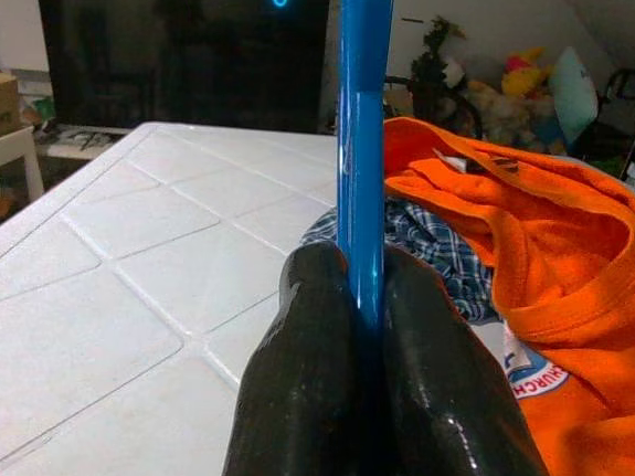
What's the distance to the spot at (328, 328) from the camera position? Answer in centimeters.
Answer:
roughly 6.5 cm
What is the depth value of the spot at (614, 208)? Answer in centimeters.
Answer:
roughly 24.3 cm
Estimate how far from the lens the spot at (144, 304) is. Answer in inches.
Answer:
roughly 11.8 in
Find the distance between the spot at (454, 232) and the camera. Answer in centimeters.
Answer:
roughly 31.3 cm
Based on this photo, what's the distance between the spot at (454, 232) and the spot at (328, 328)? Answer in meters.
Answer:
roughly 0.265 m
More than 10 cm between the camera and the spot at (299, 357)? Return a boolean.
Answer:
false
